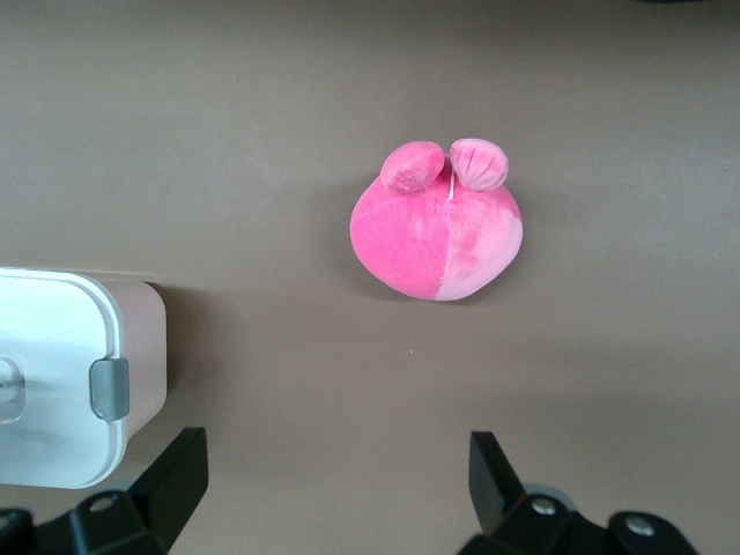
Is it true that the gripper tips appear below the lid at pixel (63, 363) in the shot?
yes
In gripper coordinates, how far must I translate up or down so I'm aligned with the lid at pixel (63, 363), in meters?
down: 0.062
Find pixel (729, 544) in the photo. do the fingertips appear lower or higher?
higher
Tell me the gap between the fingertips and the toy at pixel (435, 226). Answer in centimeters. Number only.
29.5
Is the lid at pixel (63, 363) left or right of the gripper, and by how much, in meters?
left: 0.310
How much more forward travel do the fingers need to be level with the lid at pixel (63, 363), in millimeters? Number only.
296
